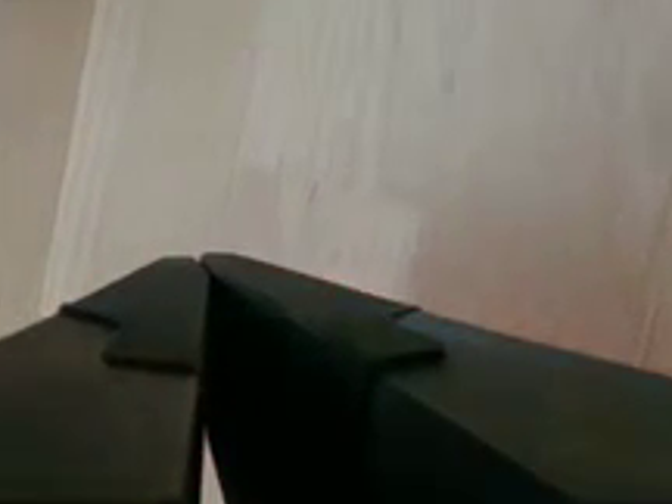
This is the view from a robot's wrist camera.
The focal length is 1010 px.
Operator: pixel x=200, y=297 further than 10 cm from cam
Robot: No
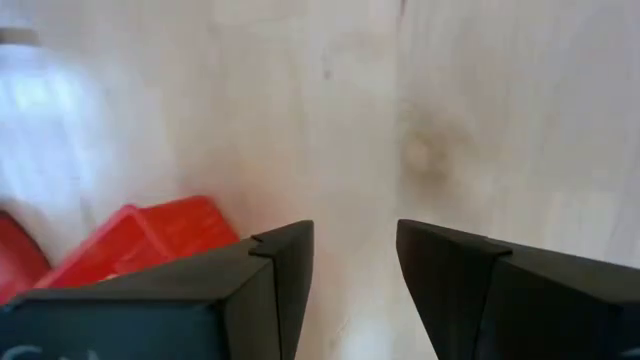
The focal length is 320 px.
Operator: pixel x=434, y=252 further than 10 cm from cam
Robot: No
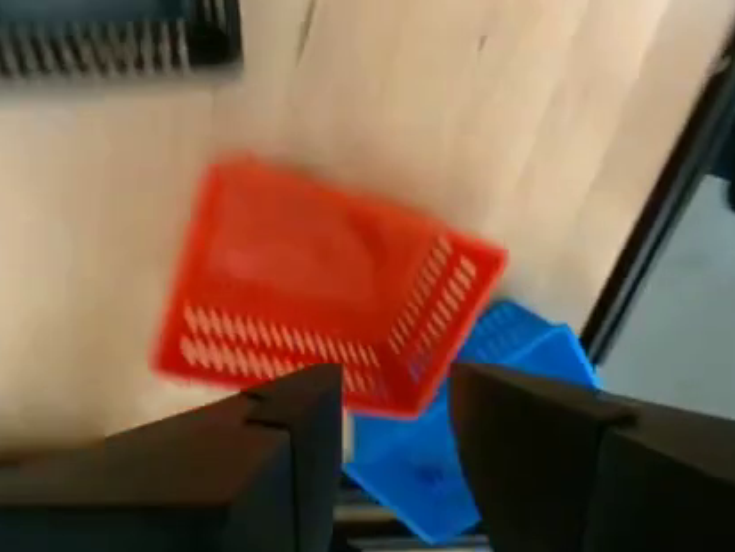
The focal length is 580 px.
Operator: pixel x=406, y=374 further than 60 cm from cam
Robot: No
